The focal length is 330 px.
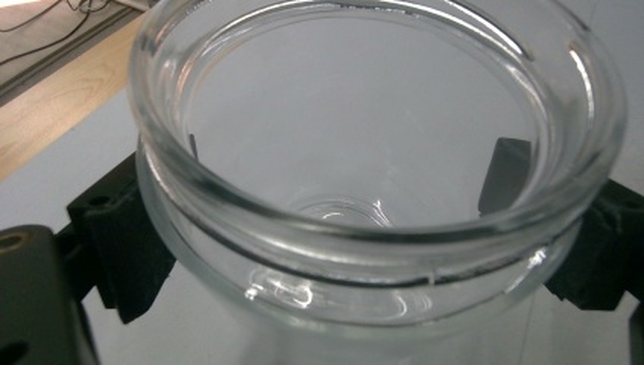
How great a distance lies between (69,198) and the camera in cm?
19.8

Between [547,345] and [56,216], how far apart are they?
26.8 cm

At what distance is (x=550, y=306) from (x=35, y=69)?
155.5 cm

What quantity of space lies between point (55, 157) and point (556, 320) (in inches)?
11.97

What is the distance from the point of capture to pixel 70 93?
273mm

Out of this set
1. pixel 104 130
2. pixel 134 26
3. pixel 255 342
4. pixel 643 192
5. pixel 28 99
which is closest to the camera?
pixel 255 342

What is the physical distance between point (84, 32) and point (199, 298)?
1529mm

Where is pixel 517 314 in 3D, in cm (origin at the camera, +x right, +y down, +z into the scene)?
(9.4, 6.3, 15.8)

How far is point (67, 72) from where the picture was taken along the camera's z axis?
29.0cm

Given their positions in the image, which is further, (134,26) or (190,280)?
(134,26)

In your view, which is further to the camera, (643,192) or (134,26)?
(134,26)

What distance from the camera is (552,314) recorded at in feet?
0.517

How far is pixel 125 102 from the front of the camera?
239mm

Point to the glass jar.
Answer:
[363, 152]

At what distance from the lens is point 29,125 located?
25.3 cm

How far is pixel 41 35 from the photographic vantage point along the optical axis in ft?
4.110

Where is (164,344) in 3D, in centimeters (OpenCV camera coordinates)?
(-7.4, 7.6, 15.4)

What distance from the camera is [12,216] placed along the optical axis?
0.629ft
